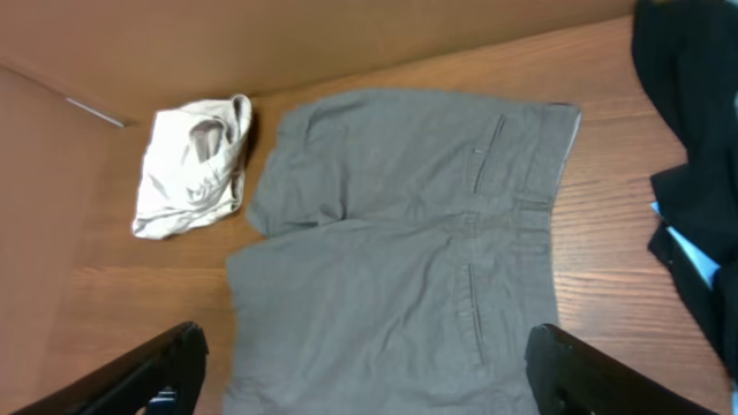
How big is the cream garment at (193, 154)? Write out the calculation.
True size ≈ 28.4 cm
Edges: (185, 230), (199, 100)
Size in the image = √((199 - 185)² + (230 - 100)²) = 131 px
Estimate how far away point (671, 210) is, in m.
0.44
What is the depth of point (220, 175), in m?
0.70
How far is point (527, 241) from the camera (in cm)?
50.5
